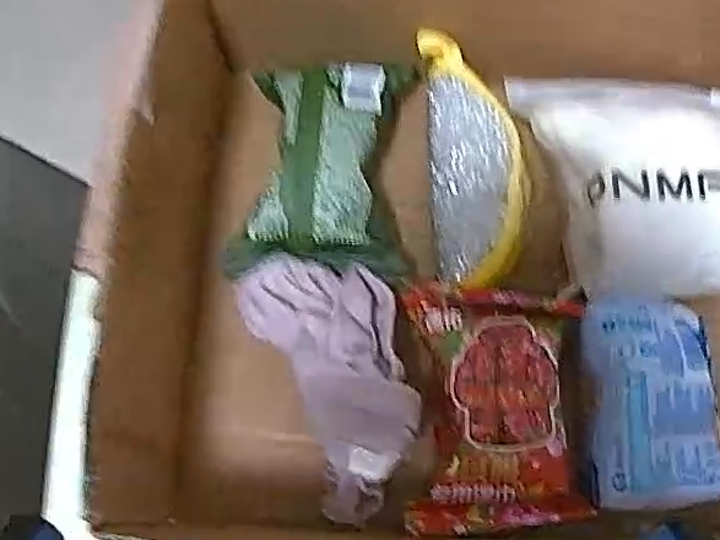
(1) If the gripper were lined up over the white pouch but meant to reach the yellow-rimmed silver scrubber, which way should it shift in the image, left or right?
Solution: left
(2) Does the white pouch lie within pixel columns width / 2 to width?
Solution: yes
(3) Suppose the right side of the image were blacked out. Would the yellow-rimmed silver scrubber be hidden?
Solution: yes
(4) Would you be wrong to say the red snack bag at (499, 412) is in neither the centre nor the left of the picture?
Solution: no
